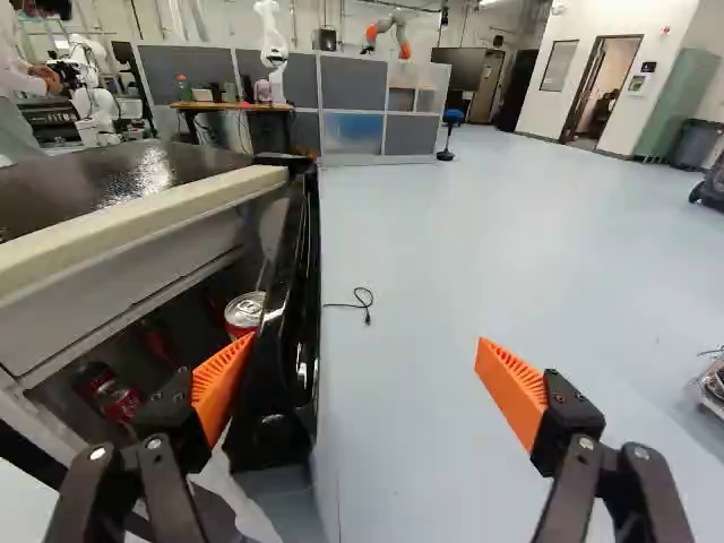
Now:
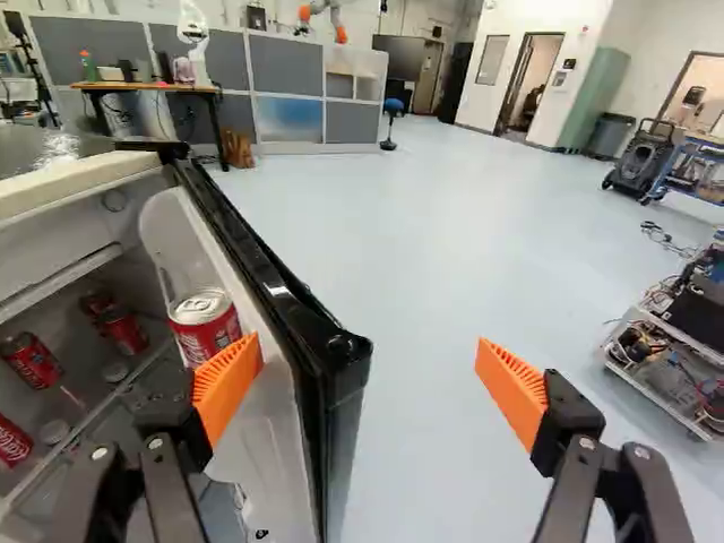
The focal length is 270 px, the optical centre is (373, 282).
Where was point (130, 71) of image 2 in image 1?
[220, 93]
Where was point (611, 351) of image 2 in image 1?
[708, 386]
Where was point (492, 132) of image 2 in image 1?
[558, 140]
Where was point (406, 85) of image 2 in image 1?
[464, 95]
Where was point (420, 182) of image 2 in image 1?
[479, 193]
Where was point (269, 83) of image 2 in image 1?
[336, 100]
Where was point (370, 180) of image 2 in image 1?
[427, 190]
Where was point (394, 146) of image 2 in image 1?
[451, 156]
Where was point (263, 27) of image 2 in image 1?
[333, 48]
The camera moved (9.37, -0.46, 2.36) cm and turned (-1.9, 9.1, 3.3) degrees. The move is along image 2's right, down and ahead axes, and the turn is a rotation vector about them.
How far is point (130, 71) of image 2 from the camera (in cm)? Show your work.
Same point in image 1: (220, 93)
Lens distortion: too large to triangulate
Estimated depth ≈ 220.8 cm
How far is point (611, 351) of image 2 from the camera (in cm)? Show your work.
Same point in image 1: (708, 386)
Lens distortion: too large to triangulate
Estimated depth ≈ 115.9 cm
